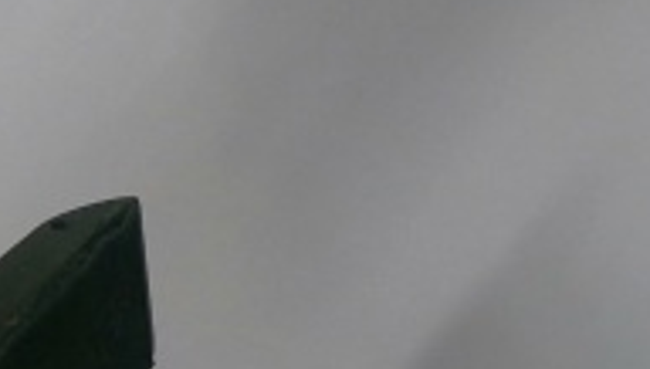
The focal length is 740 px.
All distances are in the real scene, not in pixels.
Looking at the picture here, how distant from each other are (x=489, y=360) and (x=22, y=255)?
4.12 inches

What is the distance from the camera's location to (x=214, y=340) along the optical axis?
178 millimetres

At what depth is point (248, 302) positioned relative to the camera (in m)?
0.180

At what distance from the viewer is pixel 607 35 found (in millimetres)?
185

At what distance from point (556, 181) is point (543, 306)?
31mm

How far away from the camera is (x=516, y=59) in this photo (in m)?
0.189

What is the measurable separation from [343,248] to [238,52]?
0.241 feet

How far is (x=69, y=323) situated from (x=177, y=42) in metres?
0.160

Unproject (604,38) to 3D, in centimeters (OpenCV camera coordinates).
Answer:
(7.2, -3.7, 18.4)

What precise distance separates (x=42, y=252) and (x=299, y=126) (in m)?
0.121

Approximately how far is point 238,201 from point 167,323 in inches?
1.40

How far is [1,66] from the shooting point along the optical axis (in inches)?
9.67

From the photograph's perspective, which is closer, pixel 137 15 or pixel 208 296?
pixel 208 296

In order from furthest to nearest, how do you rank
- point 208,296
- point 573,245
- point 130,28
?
1. point 130,28
2. point 208,296
3. point 573,245

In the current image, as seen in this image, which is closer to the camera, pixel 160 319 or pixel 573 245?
pixel 573 245

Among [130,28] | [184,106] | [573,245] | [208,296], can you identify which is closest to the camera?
[573,245]

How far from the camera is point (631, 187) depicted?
164 mm

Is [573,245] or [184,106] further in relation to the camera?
[184,106]

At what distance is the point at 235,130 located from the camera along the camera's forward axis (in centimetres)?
20.6

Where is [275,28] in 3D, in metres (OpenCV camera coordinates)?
(-0.014, -0.046, 0.218)

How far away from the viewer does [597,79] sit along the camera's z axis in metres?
0.180

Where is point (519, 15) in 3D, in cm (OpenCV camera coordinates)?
(5.3, -4.6, 19.5)

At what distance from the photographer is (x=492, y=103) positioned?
185 millimetres
